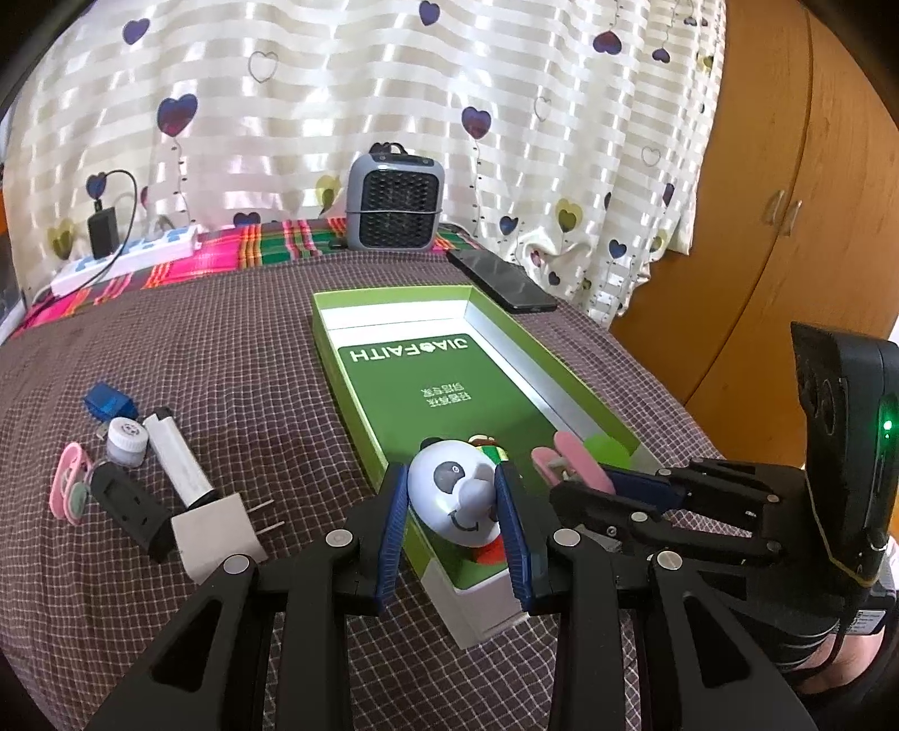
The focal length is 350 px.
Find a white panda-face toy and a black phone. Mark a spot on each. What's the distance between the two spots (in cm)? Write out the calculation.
White panda-face toy: pixel (450, 475), depth ≈ 11.8 cm
Black phone: pixel (504, 283), depth ≈ 39.4 cm
Difference across the image ≈ 16.3 cm
Depth difference = 39.4 - 11.8 = 27.6 cm
Total distance = √(difference across the image² + depth difference²) = √(16.3² + 27.6²) = 32.1 cm
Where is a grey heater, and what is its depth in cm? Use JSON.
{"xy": [394, 194], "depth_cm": 35.7}
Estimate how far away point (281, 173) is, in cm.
41.4
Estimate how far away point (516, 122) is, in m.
0.49
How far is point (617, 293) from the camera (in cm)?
83.0
